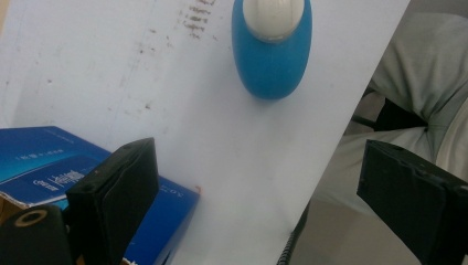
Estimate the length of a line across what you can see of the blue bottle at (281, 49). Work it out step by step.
Real size: about 4.9 cm
Edges: (233, 49), (309, 49)
Apparent size = 309 - 233 = 76 px
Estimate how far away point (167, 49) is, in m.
0.325
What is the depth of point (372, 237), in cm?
98.0
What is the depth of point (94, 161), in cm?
30.3
